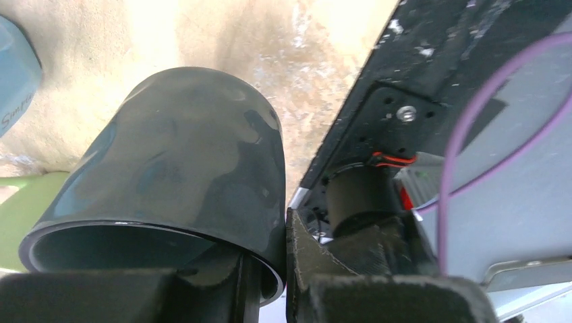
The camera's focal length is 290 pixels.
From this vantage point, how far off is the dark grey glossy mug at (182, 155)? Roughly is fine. 9 cm.
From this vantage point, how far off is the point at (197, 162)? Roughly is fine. 9 cm.
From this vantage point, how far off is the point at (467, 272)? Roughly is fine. 45 cm.
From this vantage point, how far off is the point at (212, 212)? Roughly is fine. 8 cm.
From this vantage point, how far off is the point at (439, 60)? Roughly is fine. 21 cm.
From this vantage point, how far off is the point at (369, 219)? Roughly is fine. 23 cm.
